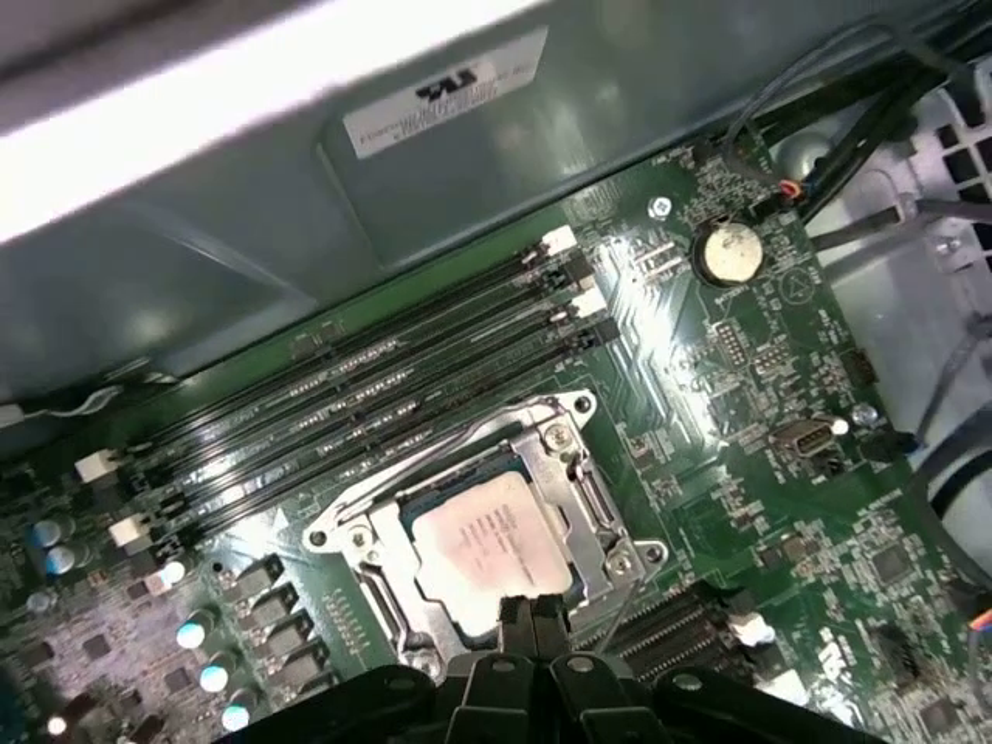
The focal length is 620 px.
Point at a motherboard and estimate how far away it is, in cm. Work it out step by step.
Pixel: (611, 409)
Edges: (54, 444), (905, 442)
Apparent size = √((905 - 54)² + (444 - 442)²) = 851 px
True size ≈ 27.3 cm
Distance from the camera = focal length · true size / apparent size = 620 · 27.3 / 851 = 19.9 cm
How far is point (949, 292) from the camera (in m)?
0.231
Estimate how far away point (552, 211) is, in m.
0.200
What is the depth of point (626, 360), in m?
0.205
